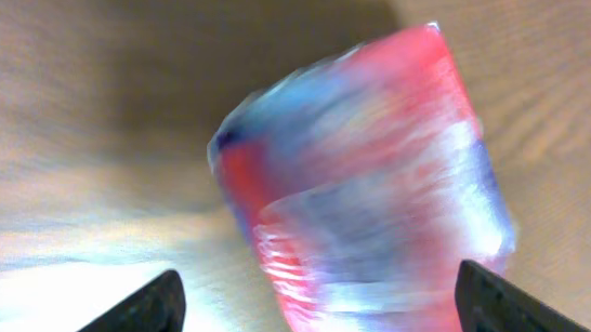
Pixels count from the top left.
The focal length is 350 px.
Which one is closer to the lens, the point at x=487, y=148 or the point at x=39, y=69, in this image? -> point at x=39, y=69
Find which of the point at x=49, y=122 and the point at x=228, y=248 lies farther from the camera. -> point at x=228, y=248
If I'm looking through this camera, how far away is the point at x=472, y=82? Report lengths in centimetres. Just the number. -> 24.6
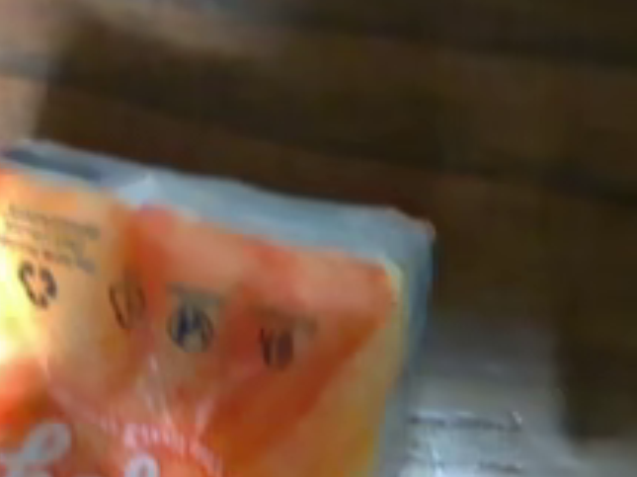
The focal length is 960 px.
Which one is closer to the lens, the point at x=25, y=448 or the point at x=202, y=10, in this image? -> point at x=25, y=448
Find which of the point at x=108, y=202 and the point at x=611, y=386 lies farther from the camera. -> point at x=611, y=386
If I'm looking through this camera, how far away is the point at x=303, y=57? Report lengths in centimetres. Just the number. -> 11.3
